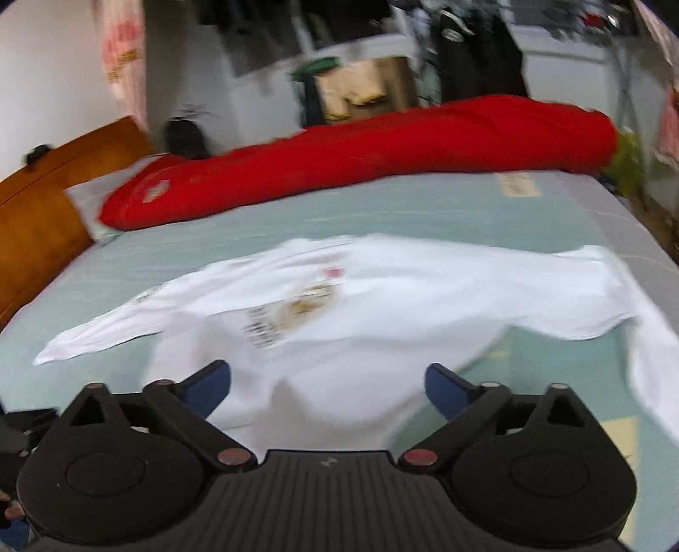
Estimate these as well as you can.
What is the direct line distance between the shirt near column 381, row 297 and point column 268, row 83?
Roughly 2.64 meters.
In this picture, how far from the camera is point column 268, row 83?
About 2.21 meters from the camera.
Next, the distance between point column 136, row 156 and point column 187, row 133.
Looks like 0.48 meters.
